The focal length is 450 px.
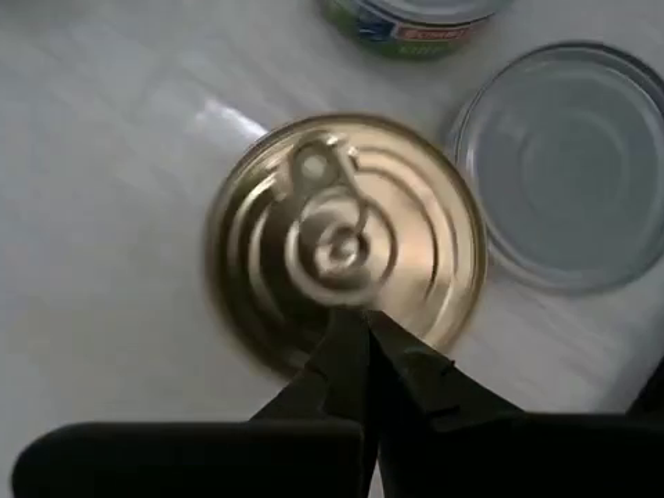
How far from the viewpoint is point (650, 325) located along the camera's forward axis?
7.66 inches

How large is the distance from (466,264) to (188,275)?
4.12 inches

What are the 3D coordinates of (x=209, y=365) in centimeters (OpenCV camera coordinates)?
(-4.9, 4.6, 17.5)

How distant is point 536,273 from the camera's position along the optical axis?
0.182 metres

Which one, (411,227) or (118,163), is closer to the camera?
(411,227)

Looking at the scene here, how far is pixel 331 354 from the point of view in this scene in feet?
0.260

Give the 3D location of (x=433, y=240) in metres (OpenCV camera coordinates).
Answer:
(0.030, -0.003, 0.132)

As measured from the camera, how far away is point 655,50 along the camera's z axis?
0.192 meters

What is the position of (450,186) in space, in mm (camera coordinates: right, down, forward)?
(35, -18, 132)

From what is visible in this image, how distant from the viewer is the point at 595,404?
192 mm

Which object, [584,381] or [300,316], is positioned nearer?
[300,316]

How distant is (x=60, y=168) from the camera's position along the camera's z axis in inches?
6.61

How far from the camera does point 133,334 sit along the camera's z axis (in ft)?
0.563

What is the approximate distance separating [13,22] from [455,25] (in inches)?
6.49

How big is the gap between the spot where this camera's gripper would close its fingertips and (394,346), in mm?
26

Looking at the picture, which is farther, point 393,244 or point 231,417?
point 231,417

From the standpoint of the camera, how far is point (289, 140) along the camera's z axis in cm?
12.7

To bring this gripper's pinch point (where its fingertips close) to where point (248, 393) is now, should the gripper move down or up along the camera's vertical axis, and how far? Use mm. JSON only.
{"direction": "down", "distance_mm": 39}

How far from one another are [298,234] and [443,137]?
0.288 feet

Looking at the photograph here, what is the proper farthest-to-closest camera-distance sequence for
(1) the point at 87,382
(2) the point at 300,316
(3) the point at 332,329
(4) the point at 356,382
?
1. (1) the point at 87,382
2. (2) the point at 300,316
3. (3) the point at 332,329
4. (4) the point at 356,382

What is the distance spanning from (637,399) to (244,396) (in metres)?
0.167

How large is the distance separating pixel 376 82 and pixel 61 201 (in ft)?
0.434

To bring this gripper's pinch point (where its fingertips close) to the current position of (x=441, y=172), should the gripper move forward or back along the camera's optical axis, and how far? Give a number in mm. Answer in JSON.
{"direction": "forward", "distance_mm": 22}

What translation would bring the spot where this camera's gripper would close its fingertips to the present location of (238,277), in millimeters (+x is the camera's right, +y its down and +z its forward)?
(-34, -11, 15)

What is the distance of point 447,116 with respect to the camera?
183mm

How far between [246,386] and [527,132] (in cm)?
14.9

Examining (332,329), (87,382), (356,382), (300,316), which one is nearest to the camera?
(356,382)
